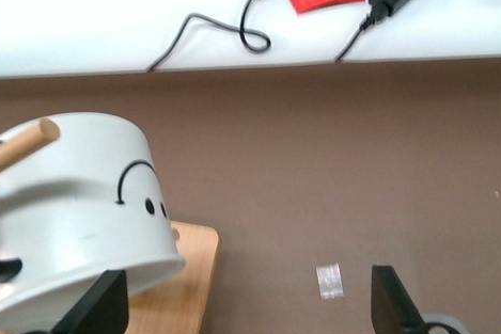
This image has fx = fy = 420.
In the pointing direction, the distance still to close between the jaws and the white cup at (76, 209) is 2.6 cm.
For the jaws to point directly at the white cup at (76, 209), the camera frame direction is up.
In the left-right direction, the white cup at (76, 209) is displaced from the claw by 8.2 cm to the left.
